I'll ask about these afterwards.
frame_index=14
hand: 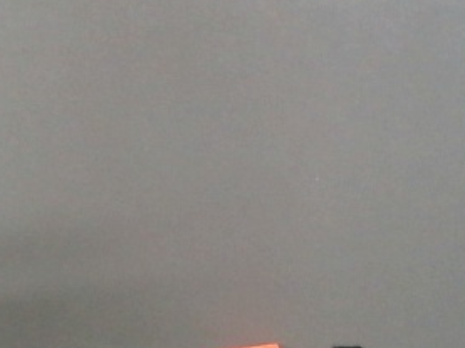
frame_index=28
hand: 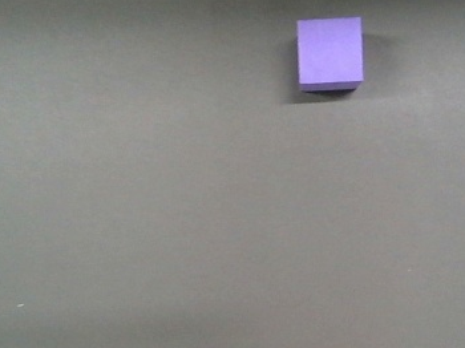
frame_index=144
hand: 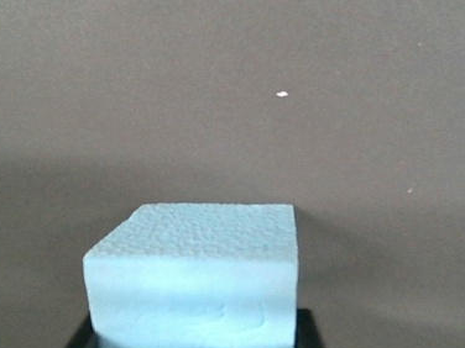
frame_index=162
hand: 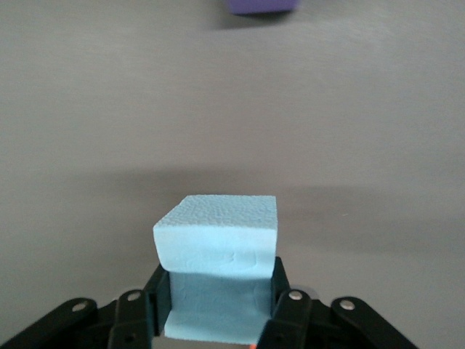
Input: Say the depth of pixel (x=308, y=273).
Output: around 32cm
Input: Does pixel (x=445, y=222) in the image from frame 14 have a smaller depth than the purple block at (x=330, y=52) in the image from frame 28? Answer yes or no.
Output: no
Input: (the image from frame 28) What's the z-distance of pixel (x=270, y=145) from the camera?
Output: around 57cm
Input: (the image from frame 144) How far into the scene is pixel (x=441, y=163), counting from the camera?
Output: around 18cm
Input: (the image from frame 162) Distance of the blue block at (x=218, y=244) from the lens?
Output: around 13cm
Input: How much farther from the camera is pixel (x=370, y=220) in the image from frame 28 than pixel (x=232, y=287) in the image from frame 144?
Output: 43cm
